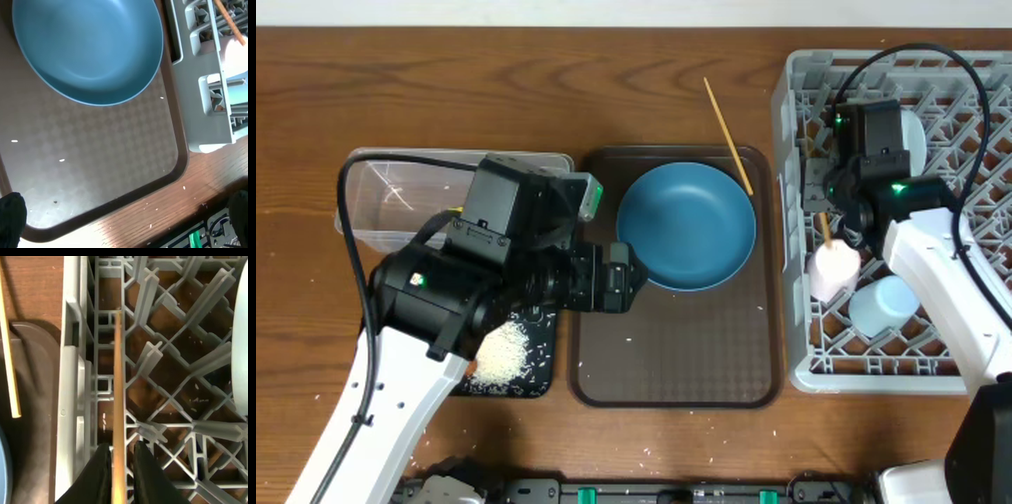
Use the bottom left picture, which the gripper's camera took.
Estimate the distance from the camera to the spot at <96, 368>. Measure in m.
0.215 m
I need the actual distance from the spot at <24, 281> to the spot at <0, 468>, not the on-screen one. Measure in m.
0.196 m
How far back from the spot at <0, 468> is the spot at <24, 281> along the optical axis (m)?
0.075 m
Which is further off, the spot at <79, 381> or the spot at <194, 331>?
the spot at <194, 331>
